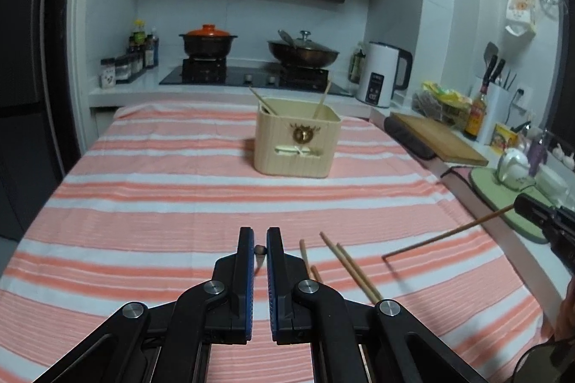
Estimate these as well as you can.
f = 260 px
**Question:** Pushed sideways the short way to the frame's border, which border does the striped cloth at (140, 221) hit, left or right?
[1] left [2] right
**Answer:** 1

**Question:** Would the part of the striped cloth at (140, 221) be in the half of this photo touching the neighbouring image if the neighbour went on the left?
[1] yes [2] no
**Answer:** 1

